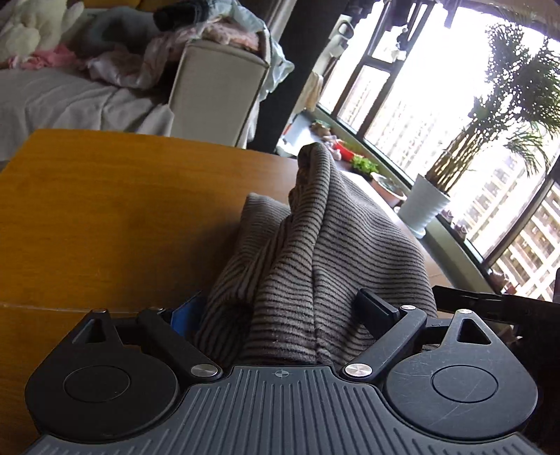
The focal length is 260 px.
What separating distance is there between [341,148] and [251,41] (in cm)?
201.0

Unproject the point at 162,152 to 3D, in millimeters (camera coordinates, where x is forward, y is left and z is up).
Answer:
(288, 144, 96)

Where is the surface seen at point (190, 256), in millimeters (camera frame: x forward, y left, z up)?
(195, 70, -19)

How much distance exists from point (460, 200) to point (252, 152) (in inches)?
77.77

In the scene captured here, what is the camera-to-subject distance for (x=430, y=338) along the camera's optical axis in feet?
0.265

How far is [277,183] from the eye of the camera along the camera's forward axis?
1.120 feet

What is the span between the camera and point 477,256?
155.2 cm

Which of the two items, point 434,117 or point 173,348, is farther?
point 434,117

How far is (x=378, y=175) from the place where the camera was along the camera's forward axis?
2.191 m

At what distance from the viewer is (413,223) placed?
171.9 centimetres

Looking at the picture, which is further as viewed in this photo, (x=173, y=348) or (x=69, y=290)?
(x=69, y=290)

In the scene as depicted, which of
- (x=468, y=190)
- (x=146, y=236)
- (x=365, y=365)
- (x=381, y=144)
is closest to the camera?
(x=365, y=365)

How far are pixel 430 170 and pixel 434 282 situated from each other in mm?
1650

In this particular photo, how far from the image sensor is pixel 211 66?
0.569 meters

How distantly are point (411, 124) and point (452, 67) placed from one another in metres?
0.771

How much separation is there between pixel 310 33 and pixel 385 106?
189.7cm

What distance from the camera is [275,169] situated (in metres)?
0.371

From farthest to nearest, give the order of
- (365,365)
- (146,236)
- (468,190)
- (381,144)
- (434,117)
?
(381,144) → (434,117) → (468,190) → (146,236) → (365,365)

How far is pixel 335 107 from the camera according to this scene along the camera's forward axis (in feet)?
10.649

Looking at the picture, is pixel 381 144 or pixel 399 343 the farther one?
pixel 381 144

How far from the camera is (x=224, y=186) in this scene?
0.286m

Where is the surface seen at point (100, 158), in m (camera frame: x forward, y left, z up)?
(0.232, 0.198, 0.081)

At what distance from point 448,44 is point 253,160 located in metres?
2.701
